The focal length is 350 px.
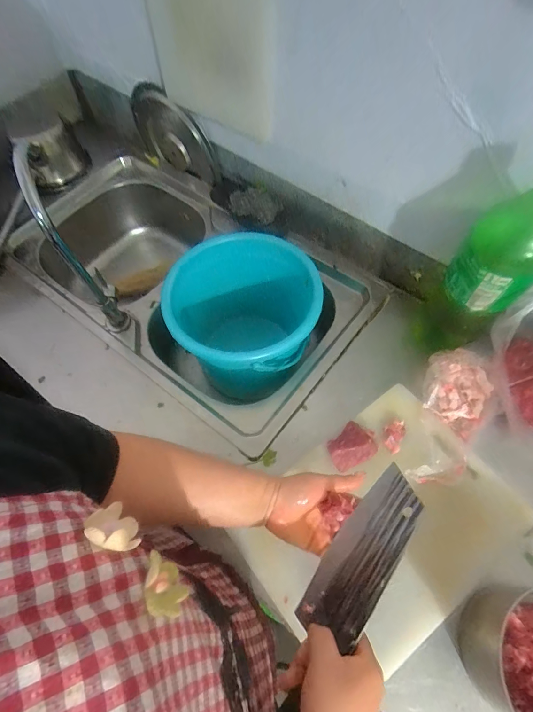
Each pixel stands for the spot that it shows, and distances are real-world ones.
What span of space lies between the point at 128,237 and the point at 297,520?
919 millimetres

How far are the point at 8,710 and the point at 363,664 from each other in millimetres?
274

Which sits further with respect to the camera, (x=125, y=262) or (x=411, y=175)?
(x=125, y=262)

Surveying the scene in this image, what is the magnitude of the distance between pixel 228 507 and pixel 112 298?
482 mm

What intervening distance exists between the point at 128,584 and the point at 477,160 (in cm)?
60.8

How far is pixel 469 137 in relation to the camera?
1.644 feet

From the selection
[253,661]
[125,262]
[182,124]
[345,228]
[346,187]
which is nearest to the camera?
[253,661]

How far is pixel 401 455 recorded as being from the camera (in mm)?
553

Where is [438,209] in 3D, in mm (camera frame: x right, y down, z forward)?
(273, -229, 594)

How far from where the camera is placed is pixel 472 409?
1.893 feet

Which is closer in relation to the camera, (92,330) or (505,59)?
(505,59)

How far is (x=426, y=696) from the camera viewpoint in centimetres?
42.1

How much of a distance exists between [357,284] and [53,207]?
29.56 inches

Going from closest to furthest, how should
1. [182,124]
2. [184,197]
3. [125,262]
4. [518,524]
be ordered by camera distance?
[518,524], [182,124], [184,197], [125,262]

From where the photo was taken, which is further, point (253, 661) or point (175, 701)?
point (253, 661)

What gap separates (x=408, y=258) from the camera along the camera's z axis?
0.675 m

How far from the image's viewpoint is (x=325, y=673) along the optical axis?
0.892ft

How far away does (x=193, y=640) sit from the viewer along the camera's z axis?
0.209 metres

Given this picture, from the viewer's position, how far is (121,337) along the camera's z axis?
695 millimetres

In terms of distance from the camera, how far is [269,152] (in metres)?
0.770

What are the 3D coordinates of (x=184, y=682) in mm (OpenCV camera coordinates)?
(-47, 186, 182)

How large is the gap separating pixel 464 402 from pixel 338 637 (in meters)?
0.422

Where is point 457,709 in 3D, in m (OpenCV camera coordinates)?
(0.244, 0.451, 0.414)
